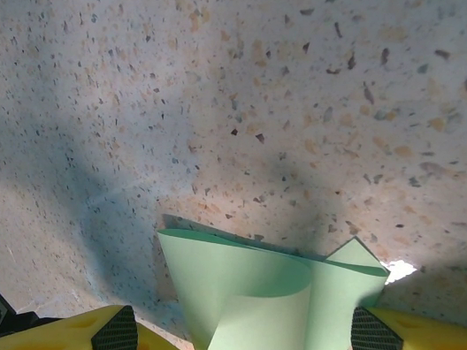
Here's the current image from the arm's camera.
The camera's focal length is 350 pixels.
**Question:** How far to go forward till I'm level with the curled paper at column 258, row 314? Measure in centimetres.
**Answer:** 1.3 cm

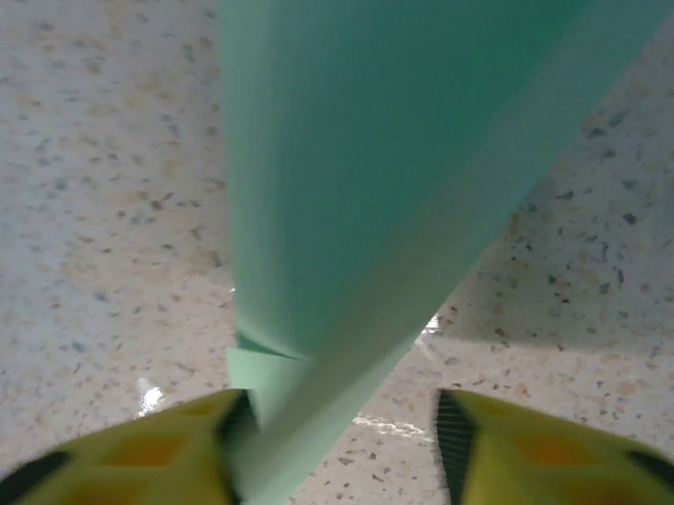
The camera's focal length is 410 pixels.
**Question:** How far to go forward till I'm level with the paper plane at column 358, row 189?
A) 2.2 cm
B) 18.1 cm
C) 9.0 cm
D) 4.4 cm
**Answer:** A

